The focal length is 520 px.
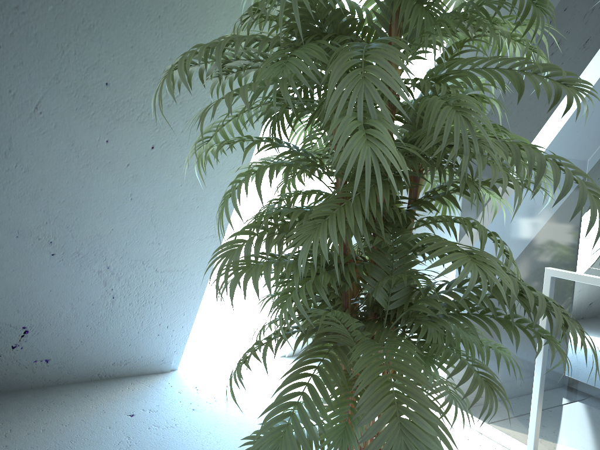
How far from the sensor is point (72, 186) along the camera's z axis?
1924mm

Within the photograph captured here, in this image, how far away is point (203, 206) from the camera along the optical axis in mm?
2228

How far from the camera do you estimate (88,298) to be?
2361 millimetres

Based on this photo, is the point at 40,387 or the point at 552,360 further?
the point at 40,387

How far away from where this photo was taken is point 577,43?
6.81 ft

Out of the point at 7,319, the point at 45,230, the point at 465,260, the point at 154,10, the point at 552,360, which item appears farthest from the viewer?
the point at 7,319

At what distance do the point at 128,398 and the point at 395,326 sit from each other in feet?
6.20

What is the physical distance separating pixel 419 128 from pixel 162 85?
1.87 feet

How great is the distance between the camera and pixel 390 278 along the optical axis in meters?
1.15

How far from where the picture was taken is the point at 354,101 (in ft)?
2.99

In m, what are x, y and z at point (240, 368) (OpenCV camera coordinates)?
(-0.15, 0.37, 1.33)

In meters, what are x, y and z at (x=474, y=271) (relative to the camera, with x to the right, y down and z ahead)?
(0.29, 0.08, 0.87)

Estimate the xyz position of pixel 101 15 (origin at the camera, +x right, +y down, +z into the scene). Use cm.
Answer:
(-59, -63, 155)

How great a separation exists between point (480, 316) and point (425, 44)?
1.94 ft

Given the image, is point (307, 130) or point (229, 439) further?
point (229, 439)

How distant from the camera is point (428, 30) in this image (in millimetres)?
1112

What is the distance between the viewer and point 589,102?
2.03m

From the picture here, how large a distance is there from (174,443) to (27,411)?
0.77 m

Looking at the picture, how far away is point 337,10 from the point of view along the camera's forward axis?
1.13 metres

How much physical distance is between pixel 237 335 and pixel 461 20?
282cm

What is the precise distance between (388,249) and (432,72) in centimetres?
45

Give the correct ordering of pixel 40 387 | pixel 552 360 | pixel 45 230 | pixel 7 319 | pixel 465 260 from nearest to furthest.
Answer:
pixel 465 260
pixel 552 360
pixel 45 230
pixel 7 319
pixel 40 387

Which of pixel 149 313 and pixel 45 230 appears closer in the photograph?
pixel 45 230
